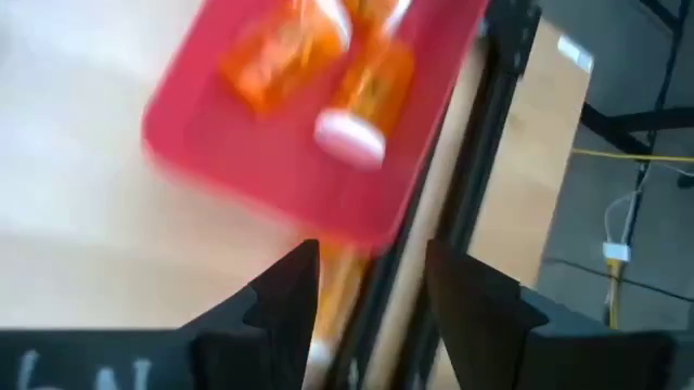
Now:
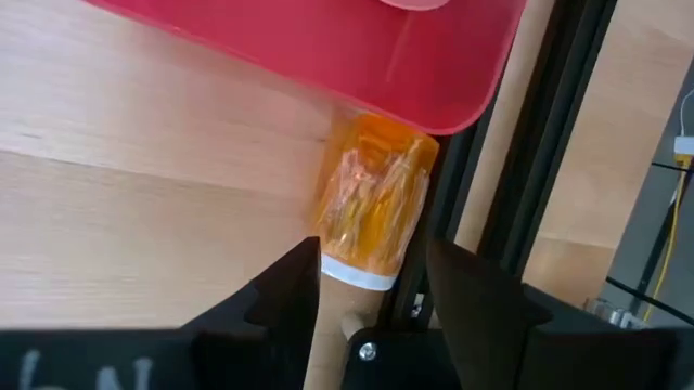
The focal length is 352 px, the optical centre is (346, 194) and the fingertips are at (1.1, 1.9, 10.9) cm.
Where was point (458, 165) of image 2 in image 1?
[383, 274]
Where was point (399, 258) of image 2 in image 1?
[338, 338]
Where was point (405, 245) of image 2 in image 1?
[342, 330]
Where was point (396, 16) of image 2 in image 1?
[345, 170]
